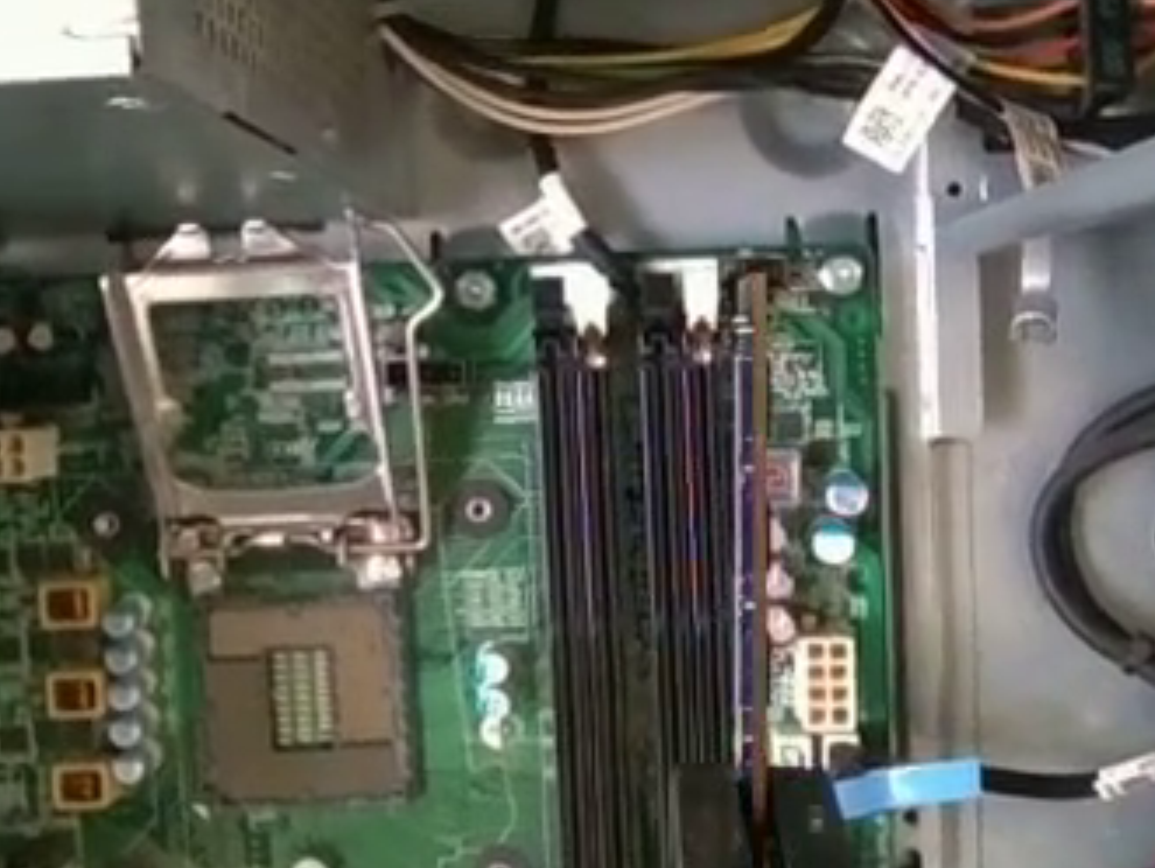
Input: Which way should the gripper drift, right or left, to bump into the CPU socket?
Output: left
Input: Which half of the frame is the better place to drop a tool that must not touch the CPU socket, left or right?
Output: right
